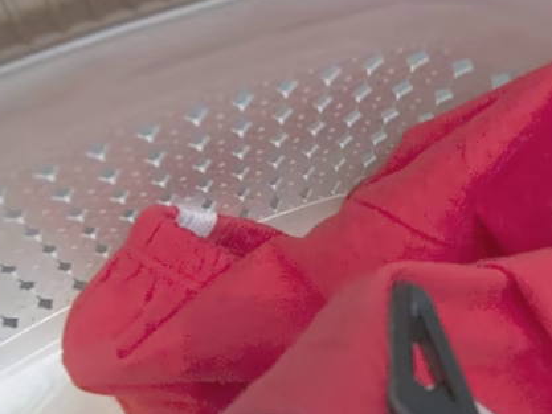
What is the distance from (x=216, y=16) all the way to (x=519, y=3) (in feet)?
0.237

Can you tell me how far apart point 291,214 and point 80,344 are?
8.7 cm

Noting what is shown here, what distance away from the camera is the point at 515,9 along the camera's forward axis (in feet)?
0.510

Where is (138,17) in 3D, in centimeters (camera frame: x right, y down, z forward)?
(-2.7, -3.8, 14.3)

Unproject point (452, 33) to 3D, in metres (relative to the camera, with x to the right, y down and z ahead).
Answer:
(0.046, -0.046, 0.168)

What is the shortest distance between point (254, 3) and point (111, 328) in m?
0.116

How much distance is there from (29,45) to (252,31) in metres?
0.048

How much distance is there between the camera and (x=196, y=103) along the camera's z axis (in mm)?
181

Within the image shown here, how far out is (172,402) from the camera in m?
0.205

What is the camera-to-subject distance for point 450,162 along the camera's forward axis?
15.7 centimetres

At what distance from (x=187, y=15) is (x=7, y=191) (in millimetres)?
69

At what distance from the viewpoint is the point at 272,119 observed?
200 mm

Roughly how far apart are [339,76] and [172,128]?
48 mm

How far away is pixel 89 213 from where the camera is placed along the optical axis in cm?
20.9

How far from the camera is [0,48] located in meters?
0.135

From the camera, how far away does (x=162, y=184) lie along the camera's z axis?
21.2 centimetres

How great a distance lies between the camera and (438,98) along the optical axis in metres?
0.190

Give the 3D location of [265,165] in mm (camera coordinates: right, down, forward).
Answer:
(-3, -13, 223)
